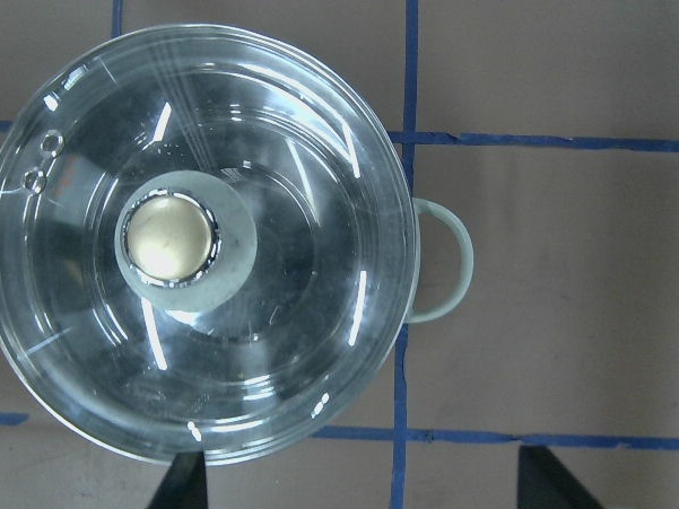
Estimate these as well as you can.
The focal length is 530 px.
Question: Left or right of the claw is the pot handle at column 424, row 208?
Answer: Relative to the gripper, the pot handle at column 424, row 208 is on the right.

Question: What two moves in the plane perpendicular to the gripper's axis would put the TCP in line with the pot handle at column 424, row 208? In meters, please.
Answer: The sideways and vertical offset from the gripper's axis to the pot handle at column 424, row 208 is 0.052 meters to the right and 0.078 meters up.

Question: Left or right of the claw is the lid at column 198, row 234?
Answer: Relative to the gripper, the lid at column 198, row 234 is on the left.

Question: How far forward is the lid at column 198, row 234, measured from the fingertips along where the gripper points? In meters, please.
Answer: In the pointing direction, the distance still to close between the jaws and the lid at column 198, row 234 is 0.083 meters.

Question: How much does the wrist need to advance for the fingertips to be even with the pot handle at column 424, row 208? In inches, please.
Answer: Along the tool axis, the pot handle at column 424, row 208 sits beyond the tool tip by 6.8 inches.

